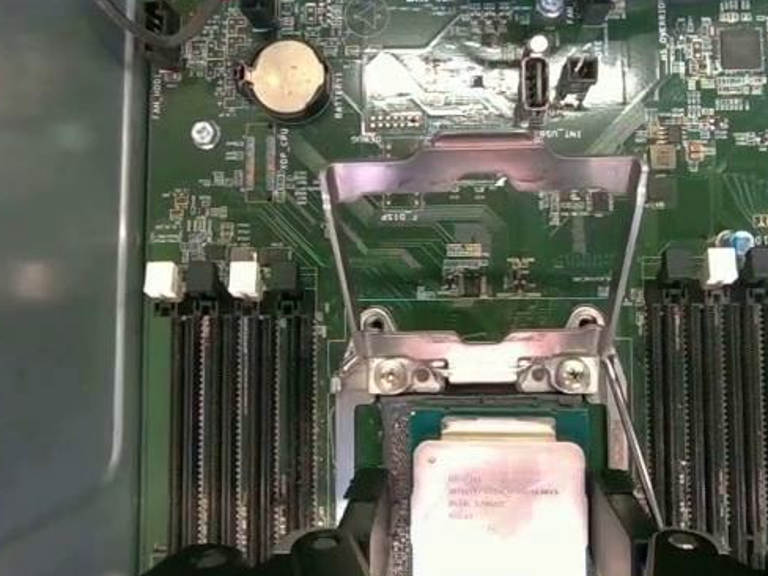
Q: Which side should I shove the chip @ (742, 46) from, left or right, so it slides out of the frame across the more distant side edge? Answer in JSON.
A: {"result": "right"}
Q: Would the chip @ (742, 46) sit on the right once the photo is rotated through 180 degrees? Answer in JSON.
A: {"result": "no"}
